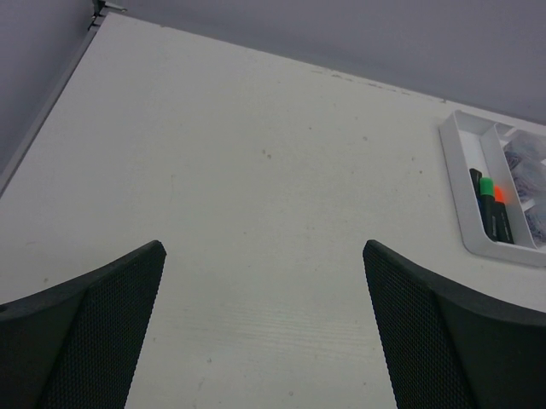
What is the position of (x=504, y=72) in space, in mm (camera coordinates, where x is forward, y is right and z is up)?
(648, 446, 266)

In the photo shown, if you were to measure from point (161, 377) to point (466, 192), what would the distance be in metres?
0.493

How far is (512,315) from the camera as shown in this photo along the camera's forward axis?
0.068m

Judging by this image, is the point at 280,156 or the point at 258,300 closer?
the point at 258,300

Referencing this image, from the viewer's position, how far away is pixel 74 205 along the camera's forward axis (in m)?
0.391

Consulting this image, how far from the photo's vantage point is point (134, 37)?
1.808 ft

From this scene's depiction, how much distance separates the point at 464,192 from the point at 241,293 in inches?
15.11

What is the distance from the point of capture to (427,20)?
56.9cm

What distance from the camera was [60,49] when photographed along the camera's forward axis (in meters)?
0.512

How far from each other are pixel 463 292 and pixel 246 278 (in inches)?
12.93

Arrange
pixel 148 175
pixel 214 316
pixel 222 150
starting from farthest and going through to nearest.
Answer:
pixel 222 150, pixel 148 175, pixel 214 316

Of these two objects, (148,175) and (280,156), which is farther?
(280,156)

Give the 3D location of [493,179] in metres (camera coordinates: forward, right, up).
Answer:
(0.575, 0.376, 0.048)

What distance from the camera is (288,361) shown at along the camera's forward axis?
363 mm

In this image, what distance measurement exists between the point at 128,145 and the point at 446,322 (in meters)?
0.454

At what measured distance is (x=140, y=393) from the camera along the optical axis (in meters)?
0.318

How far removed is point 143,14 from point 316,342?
2.051 ft

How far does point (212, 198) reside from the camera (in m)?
0.439

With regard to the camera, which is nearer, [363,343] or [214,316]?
[214,316]

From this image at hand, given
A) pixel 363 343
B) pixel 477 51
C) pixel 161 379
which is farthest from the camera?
pixel 477 51

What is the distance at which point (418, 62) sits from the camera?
2.103 ft

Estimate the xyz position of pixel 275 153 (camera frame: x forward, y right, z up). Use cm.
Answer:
(50.0, -0.4, 8.0)
